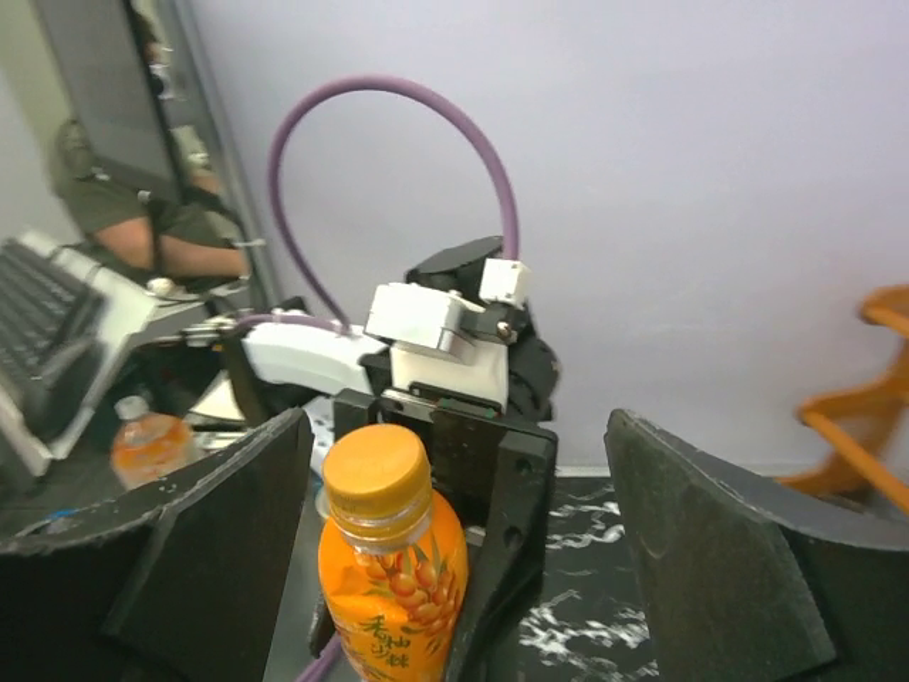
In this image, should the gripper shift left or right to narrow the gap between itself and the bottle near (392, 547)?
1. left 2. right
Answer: 1
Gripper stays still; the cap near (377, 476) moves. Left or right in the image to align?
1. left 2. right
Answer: 2
